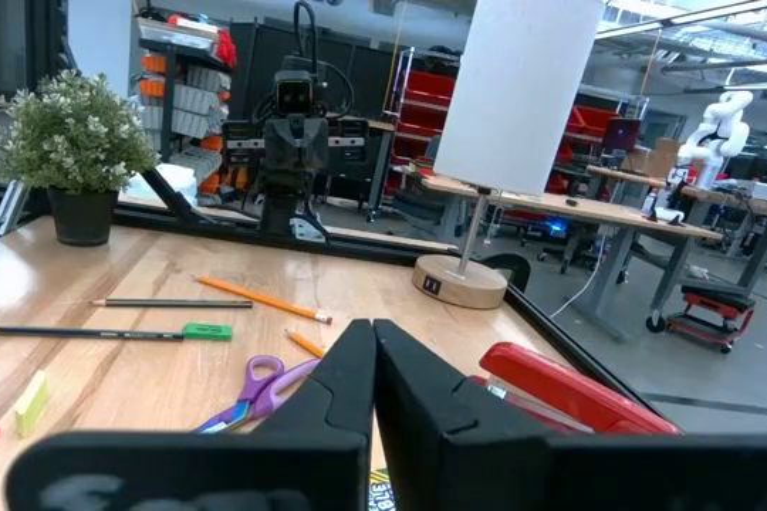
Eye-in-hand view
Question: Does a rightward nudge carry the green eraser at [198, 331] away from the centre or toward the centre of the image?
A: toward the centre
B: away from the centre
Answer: A

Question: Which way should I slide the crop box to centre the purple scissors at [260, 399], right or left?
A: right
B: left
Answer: B

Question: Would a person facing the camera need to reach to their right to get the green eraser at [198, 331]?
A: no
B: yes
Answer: B

